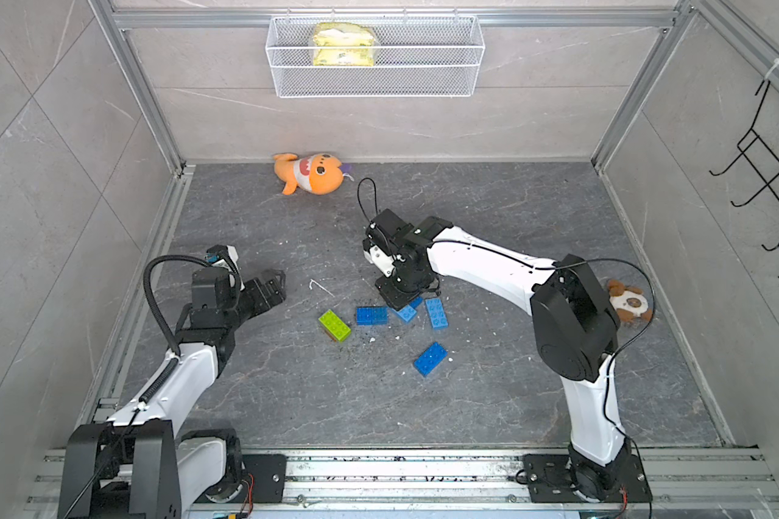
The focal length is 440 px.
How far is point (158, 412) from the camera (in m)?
0.469
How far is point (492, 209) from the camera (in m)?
1.133
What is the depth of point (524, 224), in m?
1.099
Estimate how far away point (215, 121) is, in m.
1.174
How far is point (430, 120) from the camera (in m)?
1.169
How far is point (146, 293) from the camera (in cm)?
66.2
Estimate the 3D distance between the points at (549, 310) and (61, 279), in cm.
82.3
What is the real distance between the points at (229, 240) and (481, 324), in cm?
61.3
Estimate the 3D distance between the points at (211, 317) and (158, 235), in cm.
54.9
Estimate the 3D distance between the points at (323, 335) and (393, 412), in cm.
20.2
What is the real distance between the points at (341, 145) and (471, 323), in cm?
58.1
